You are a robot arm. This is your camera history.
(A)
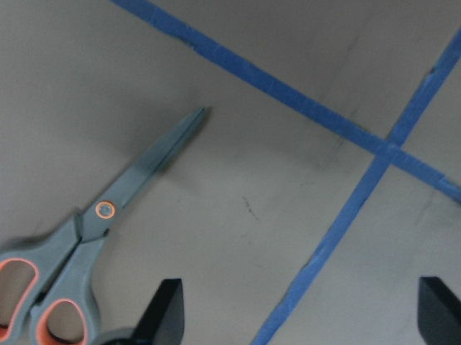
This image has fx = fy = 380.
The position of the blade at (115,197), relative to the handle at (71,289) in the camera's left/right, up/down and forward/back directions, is 2.8cm right, 5.5cm up and 0.5cm back.
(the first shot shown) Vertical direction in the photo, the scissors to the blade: up.
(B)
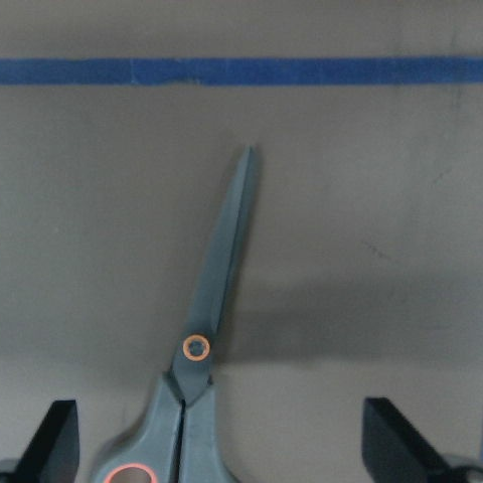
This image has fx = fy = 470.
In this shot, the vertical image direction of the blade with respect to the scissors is up.
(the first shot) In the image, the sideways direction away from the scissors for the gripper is right.
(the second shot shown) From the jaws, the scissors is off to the left as seen in the photo.
